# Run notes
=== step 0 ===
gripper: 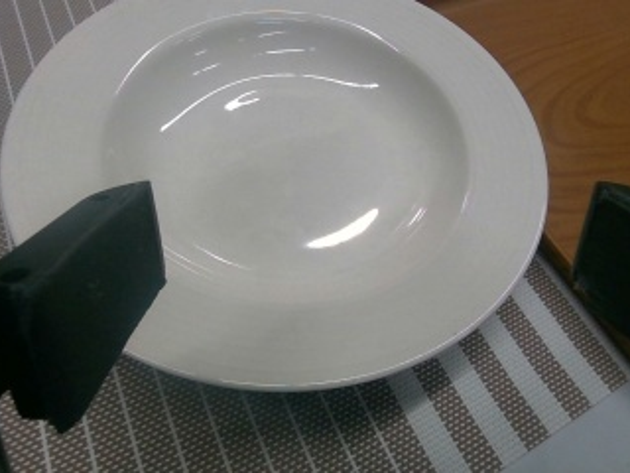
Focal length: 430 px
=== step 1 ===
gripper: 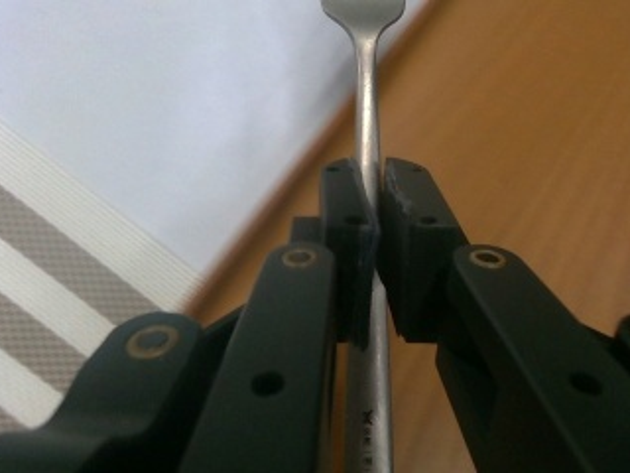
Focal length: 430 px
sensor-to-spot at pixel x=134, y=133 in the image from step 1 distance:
13.7 centimetres
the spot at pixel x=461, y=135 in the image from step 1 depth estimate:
14.3 centimetres
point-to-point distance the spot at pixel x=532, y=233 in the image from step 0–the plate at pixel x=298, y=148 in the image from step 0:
10.9 centimetres
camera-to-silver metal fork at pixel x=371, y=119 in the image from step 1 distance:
10.8 centimetres
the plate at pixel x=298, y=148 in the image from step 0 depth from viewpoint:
20.2 centimetres
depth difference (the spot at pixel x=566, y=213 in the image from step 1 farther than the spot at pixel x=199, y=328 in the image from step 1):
7.5 centimetres
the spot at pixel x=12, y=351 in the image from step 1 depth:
12.4 centimetres
